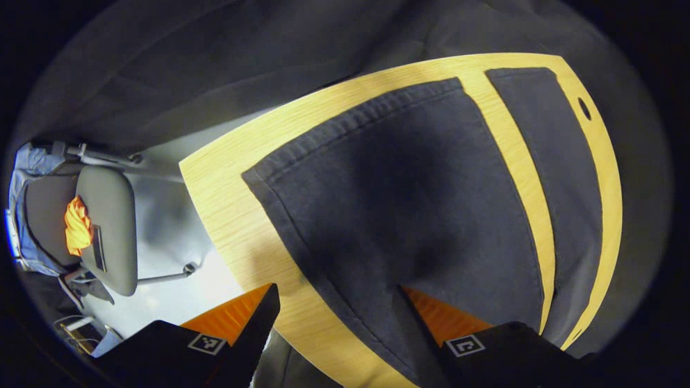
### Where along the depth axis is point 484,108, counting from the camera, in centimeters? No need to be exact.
16 cm.

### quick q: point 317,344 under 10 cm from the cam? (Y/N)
N

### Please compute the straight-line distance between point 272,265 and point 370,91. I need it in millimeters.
161 mm

